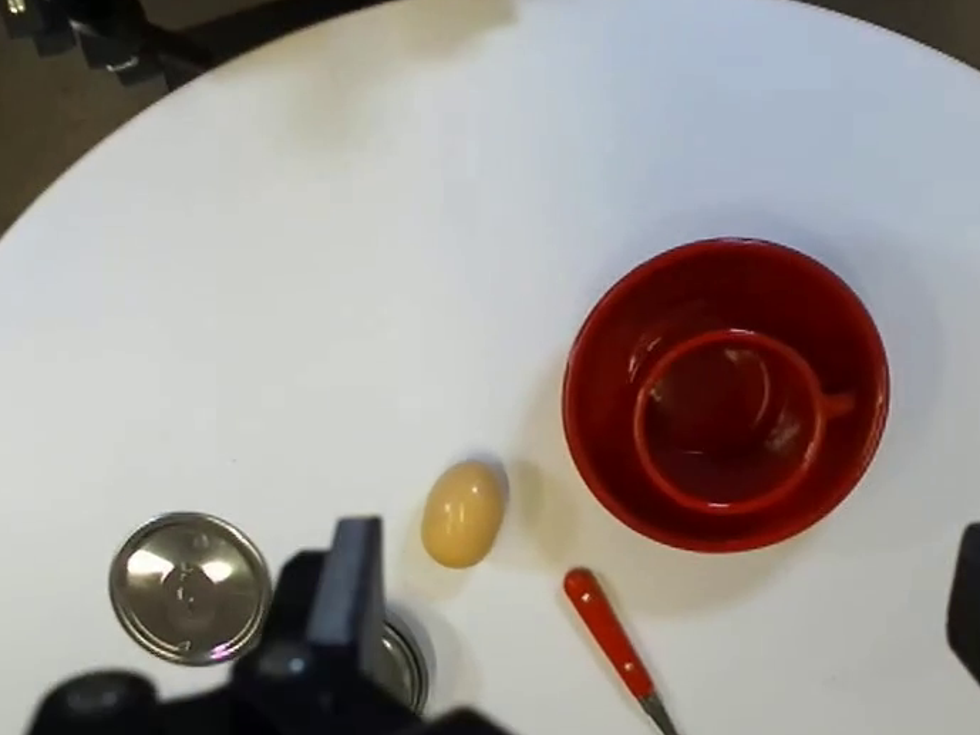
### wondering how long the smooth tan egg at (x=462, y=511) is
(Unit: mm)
60 millimeters

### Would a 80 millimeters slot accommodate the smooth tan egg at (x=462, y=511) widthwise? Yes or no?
Yes

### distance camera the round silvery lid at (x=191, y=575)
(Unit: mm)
622 millimeters

